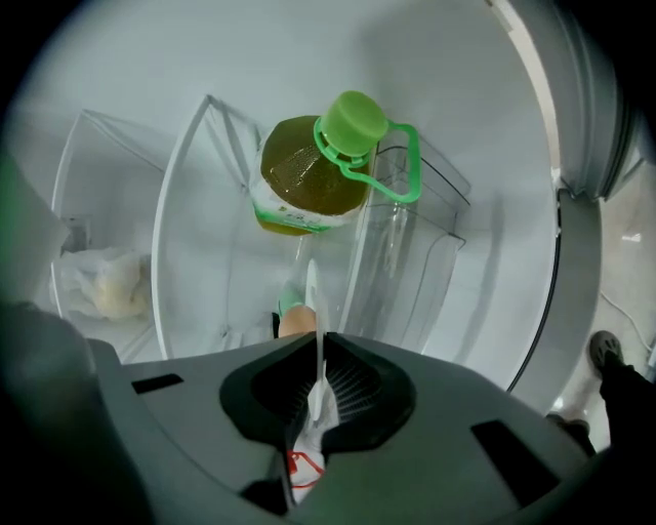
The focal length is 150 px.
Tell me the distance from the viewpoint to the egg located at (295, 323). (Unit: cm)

approx. 14.0 cm

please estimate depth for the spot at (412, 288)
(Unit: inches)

approx. 6.2 in

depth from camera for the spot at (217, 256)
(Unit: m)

approx. 0.343 m

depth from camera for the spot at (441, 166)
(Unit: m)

approx. 0.126 m

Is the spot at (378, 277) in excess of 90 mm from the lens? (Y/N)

Y

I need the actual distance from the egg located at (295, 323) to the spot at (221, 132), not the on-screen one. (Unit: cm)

approx. 22.8 cm

